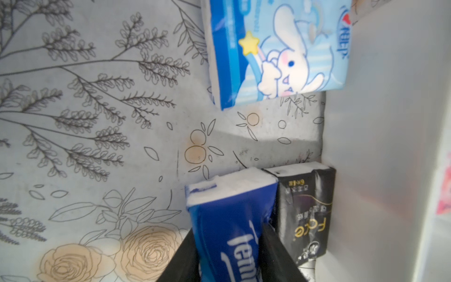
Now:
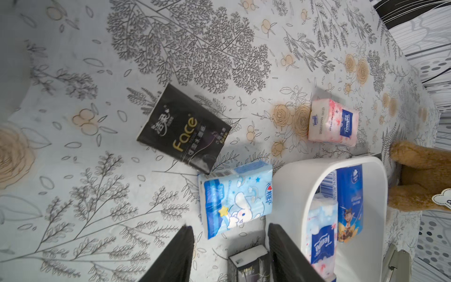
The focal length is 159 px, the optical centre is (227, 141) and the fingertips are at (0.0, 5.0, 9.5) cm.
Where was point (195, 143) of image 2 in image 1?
out of view
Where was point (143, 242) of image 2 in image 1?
[114, 113]
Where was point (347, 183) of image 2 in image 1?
out of view
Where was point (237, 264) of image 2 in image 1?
[278, 173]
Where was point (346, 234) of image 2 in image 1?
out of view
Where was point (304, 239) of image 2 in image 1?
out of view
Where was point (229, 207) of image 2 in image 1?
[261, 38]
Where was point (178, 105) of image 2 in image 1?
out of view
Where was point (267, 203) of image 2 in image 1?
[340, 53]
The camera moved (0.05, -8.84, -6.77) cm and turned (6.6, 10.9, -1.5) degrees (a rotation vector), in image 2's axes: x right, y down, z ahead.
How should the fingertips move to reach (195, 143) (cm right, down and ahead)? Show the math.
Same point in image 1: out of view, so can't triangulate
Depth ≈ 12.8 cm
Right of the camera = (x − centre x) × depth / focal length = (195 − 227) × 12.8 / 159 = -2.6 cm
Down from the camera = (y − centre y) × depth / focal length = (143 − 141) × 12.8 / 159 = 0.2 cm
From the fingertips = (right, down, depth) − fingertips = (-2.6, 0.2, 12.8) − (0.0, 5.0, 9.5) = (-2.6, -4.8, 3.3) cm
Between the fingers? no
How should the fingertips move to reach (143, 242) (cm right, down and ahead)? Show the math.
Same point in image 1: (114, 113)
Lens distortion: small
Corrected for the turn = (114, 113) rotated by (-6.6, -10.9, 1.5) degrees = (64, 125)
Disparity in y = 125 − 242 = -117 px
Pixels from centre = 125 − 141 = -16 px
Depth = (focal length × move down − pixels from centre × move ahead) / disparity = (159 × (-8.84) − (-16) × (-6.77)) / (-117) = (-1405.56 − 108.32) / (-117) = -1513.88 / (-117) = 12.9 cm
Right of the camera ≈ -6.8 cm
Down from the camera ≈ 7.7 cm
From the fingertips = (right, down, depth) − fingertips = (-6.8, 7.7, 12.9) − (0.0, 5.0, 9.5) = (-6.8, 2.7, 3.4) cm
Between the fingers? no
